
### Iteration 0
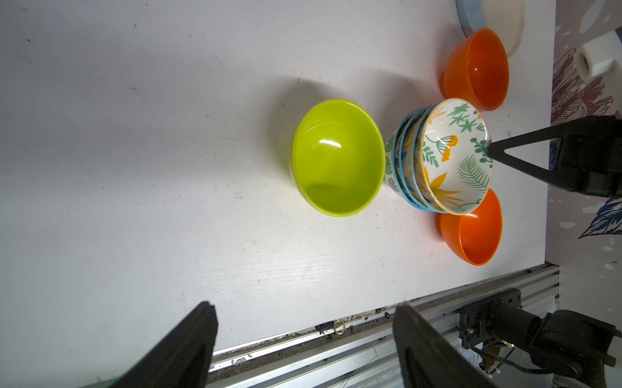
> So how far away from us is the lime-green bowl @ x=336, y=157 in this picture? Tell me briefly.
Looks like 0.264 meters.
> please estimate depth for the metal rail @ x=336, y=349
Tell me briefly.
0.287 meters or so.

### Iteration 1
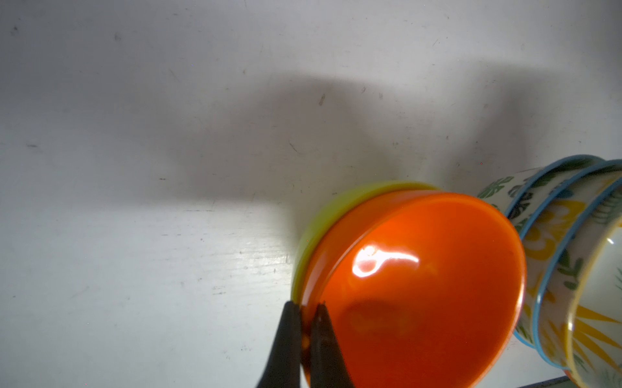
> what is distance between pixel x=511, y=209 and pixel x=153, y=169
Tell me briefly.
I get 0.212 meters.
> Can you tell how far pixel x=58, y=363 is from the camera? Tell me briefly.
I'd estimate 0.139 meters.
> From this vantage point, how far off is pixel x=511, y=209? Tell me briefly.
Estimated at 0.128 meters.

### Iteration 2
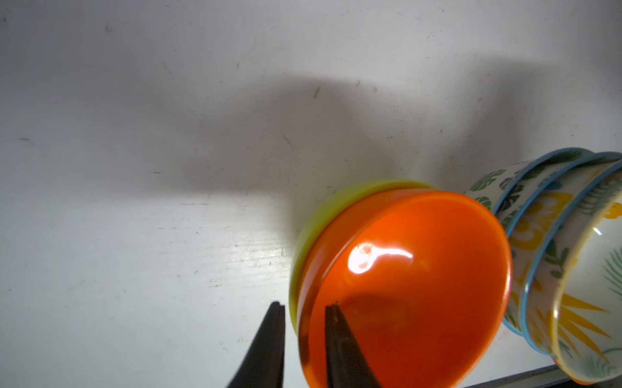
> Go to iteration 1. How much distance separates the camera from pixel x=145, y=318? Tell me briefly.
0.146 meters.
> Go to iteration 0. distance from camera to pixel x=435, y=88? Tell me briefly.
Maybe 0.353 meters.
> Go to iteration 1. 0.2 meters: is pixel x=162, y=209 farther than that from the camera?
No
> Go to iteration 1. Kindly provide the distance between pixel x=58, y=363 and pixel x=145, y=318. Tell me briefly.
Just about 0.057 meters.
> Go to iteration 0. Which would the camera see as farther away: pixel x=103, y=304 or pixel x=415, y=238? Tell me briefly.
My answer is pixel x=415, y=238.
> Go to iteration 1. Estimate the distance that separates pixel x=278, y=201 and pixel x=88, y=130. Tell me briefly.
Roughly 0.110 meters in a straight line.
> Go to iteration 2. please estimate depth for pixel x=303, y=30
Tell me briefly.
The camera is 0.131 meters from pixel x=303, y=30.
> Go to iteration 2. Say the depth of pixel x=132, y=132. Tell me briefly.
About 0.123 meters from the camera.
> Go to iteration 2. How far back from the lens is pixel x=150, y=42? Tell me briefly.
Pixel x=150, y=42 sits about 0.116 meters away.
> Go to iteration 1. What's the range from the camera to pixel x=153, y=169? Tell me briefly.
Depth: 0.128 meters.
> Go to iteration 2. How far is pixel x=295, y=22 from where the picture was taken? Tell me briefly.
That's 0.130 meters.
